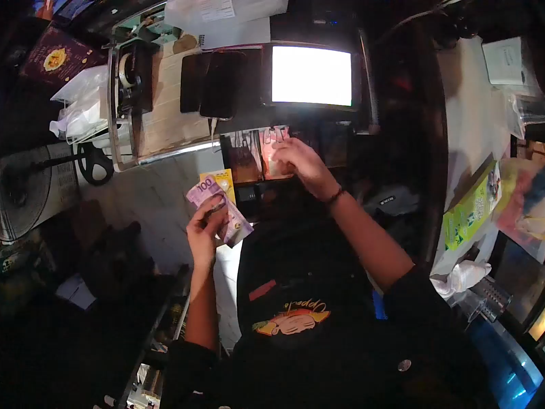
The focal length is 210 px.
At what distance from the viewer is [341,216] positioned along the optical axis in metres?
0.334

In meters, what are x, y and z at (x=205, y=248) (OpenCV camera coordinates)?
(-0.123, 0.080, 0.364)

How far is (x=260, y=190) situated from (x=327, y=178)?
21.9 cm

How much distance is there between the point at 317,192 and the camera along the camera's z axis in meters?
0.340

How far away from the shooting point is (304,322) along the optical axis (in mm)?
242

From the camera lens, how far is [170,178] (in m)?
1.137

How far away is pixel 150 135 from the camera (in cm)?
47.6

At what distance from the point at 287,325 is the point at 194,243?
223 millimetres

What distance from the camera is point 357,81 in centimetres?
35.7

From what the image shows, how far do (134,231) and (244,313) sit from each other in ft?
4.207

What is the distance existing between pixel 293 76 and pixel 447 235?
0.485 m

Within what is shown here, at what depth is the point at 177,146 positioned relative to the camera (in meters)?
0.493

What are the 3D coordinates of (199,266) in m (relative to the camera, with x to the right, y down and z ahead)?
(-0.137, 0.115, 0.363)

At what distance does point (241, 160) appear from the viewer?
1.598 feet

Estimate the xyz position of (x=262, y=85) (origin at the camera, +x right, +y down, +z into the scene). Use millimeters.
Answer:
(-22, -236, 366)

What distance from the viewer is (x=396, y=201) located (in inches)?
25.78

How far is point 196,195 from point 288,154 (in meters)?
0.203
